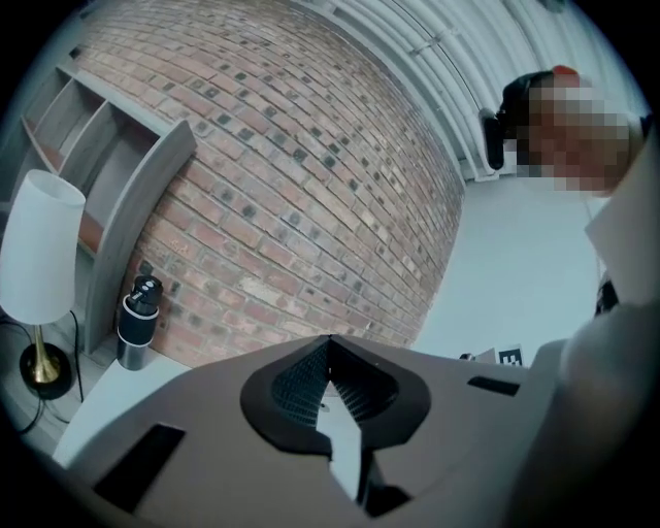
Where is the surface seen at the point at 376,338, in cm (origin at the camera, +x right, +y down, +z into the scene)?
(23.8, 38.0, 70.1)

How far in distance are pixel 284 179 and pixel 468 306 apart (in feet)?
3.99

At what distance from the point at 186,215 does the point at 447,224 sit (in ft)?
4.47

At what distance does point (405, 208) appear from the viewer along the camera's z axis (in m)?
0.68

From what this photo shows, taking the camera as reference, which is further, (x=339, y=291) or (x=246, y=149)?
(x=339, y=291)

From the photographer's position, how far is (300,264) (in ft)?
1.56

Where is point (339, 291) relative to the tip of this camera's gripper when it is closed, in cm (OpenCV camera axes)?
(3.4, 5.5, 44.8)

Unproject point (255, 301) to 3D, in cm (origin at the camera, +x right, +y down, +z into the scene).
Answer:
(-21.4, 11.8, 42.4)

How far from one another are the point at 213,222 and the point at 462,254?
1439 millimetres

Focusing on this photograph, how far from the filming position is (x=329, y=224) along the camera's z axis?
50.5 centimetres

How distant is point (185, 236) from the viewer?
316 mm

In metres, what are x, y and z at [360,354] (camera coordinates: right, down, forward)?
(0.018, 0.051, 0.077)

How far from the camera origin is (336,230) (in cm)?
52.1

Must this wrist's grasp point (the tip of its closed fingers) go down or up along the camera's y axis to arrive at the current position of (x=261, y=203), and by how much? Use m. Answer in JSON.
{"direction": "up", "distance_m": 0.214}

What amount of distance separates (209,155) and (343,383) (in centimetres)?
54.4

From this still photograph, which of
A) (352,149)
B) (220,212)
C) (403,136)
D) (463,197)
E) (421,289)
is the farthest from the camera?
(463,197)

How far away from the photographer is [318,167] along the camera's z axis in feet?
1.51

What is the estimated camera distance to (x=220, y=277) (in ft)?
1.22

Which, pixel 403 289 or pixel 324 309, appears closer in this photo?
pixel 324 309

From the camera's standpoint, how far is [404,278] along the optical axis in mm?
738

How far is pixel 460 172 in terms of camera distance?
1065 mm

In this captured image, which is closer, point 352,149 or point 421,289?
point 352,149

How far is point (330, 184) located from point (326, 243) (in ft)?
0.66

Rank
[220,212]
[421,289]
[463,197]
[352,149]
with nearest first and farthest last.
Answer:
1. [220,212]
2. [352,149]
3. [421,289]
4. [463,197]

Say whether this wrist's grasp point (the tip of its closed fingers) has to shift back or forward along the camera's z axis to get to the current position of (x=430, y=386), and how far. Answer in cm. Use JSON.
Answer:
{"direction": "back", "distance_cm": 6.5}

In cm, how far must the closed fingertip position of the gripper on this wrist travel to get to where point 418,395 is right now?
7.3

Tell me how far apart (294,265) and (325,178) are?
0.984 ft
